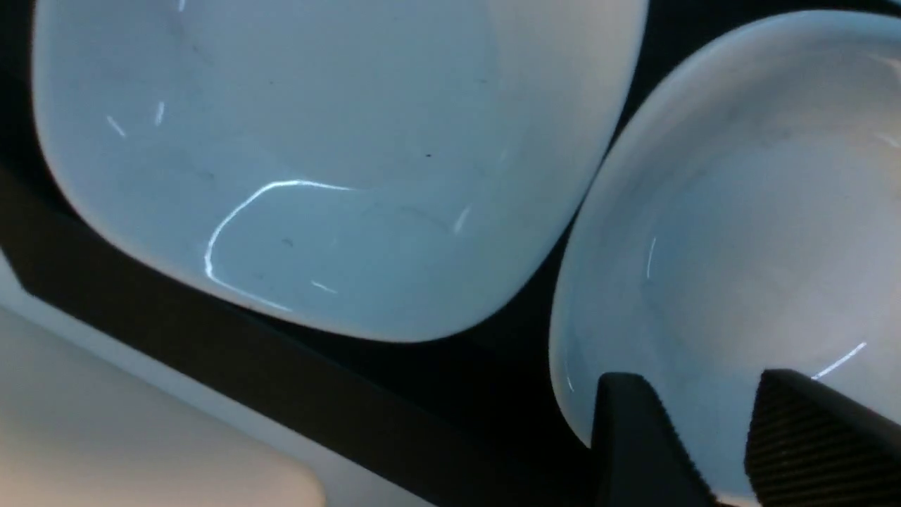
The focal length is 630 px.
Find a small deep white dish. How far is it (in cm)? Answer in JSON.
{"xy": [326, 153], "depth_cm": 17.5}
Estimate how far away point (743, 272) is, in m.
0.175
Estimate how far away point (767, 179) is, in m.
0.166
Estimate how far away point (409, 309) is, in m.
0.159
